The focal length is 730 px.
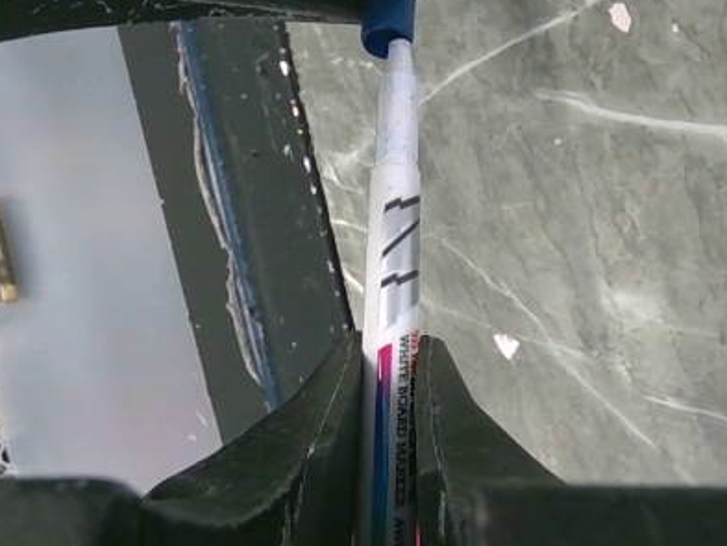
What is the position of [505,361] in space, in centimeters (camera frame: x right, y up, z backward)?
(4.7, -2.9, -23.8)

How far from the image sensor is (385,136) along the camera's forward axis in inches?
5.52

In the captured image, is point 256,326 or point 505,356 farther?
point 256,326

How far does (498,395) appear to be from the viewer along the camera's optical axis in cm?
24.4

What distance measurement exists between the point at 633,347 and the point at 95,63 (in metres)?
0.318

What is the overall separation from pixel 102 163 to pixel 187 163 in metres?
0.090

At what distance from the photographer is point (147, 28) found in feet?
1.139

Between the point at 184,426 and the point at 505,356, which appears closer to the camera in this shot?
the point at 505,356

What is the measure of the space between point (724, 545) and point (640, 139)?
0.573 feet

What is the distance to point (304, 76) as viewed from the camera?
0.280 metres

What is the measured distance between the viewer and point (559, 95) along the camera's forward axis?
20.4 centimetres

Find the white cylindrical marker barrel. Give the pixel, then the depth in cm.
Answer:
(398, 195), 13.5 cm

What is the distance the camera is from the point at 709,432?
0.629 ft

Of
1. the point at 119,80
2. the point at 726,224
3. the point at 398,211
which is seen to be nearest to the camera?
the point at 398,211

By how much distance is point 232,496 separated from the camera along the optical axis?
75 mm

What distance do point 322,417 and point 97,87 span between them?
0.344 m

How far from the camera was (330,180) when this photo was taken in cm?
28.2

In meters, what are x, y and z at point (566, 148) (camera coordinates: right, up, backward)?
(0.059, 0.036, -0.205)
